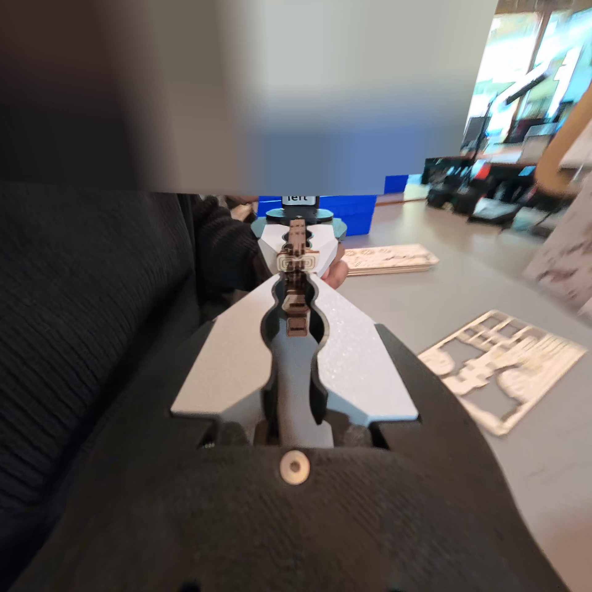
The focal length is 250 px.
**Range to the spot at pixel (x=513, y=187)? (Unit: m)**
2.089 meters.

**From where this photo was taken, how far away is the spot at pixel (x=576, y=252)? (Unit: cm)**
Somewhere near 32.6 centimeters.

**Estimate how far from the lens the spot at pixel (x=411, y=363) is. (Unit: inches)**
Estimated at 3.1 inches.

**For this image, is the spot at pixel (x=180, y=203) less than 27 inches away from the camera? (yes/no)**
yes

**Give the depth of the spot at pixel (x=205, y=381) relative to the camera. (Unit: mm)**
71 millimeters or so.

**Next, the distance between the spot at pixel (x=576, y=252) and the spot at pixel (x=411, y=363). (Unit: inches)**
Looks like 16.7 inches.

